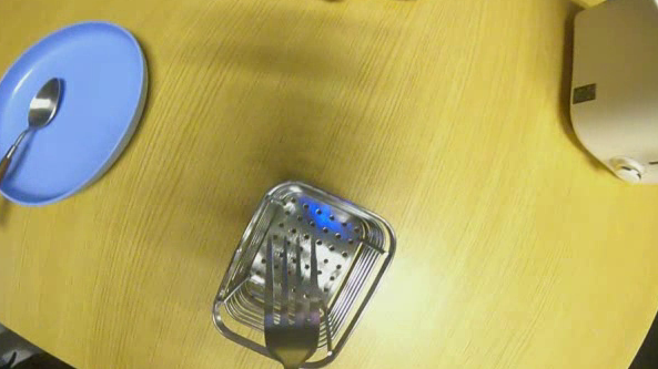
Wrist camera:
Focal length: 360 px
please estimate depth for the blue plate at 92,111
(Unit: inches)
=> Around 11.2 inches
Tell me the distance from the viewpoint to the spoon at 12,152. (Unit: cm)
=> Around 26.3 centimetres
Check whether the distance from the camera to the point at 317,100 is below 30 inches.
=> Yes
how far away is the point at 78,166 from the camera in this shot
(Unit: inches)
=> Around 10.9 inches
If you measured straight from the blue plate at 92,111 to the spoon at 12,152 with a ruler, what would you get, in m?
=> Around 0.102 metres
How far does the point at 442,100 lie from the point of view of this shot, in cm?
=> Around 29.7 centimetres
